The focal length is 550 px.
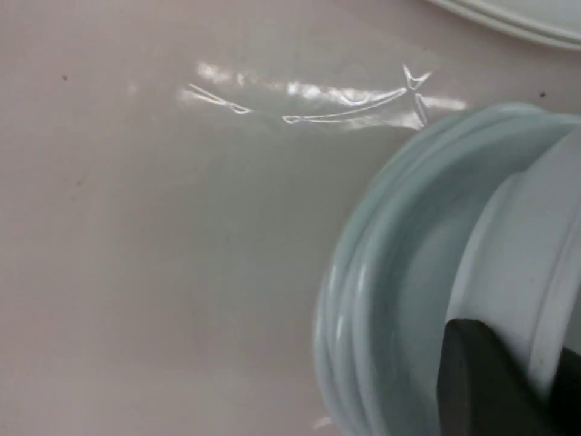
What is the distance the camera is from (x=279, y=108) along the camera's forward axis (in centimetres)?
17.9

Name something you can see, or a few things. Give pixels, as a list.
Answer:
- translucent white plastic tub [553,14]
- tilted glossy white ceramic dish [543,242]

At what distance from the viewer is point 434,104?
198mm

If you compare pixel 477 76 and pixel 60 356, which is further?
pixel 477 76

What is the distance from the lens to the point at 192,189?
0.173 meters

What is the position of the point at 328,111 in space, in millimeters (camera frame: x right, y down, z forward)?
(13, -36, 184)

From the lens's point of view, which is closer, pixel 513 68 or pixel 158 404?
pixel 158 404

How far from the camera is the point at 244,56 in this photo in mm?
177

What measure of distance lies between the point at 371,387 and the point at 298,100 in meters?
0.094

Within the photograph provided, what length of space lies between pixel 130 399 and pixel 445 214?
11.1 cm

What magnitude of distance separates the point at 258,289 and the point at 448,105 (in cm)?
9.6

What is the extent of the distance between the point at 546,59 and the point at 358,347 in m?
0.147

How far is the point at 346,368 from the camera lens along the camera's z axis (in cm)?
14.9

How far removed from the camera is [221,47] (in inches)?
6.86

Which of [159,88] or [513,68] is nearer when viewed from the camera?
[159,88]

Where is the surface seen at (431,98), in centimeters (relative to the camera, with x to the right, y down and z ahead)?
(5.1, -4.3, 19.7)

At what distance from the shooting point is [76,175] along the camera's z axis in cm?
16.1

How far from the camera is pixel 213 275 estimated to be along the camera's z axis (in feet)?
0.583
